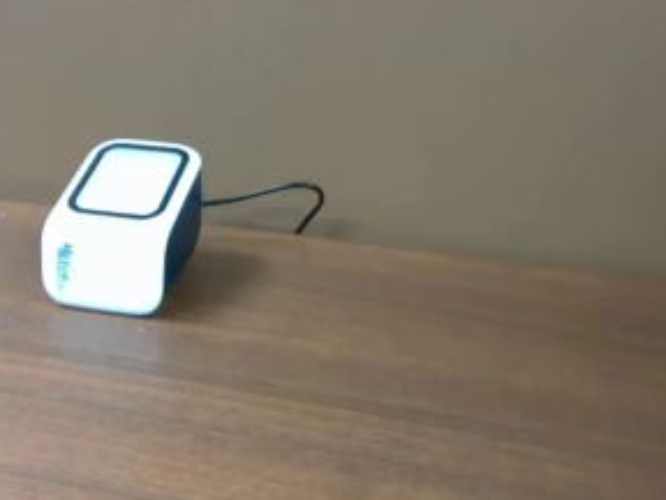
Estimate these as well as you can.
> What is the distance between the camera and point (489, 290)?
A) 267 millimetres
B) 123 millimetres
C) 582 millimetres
C)
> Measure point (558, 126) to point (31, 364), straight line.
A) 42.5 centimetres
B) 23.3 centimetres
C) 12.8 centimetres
A)
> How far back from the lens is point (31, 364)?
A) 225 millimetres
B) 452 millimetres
B)
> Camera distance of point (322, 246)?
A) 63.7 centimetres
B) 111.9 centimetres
A)
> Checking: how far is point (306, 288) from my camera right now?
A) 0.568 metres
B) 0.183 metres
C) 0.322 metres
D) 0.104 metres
A)
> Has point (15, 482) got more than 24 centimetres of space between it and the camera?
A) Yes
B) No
A)
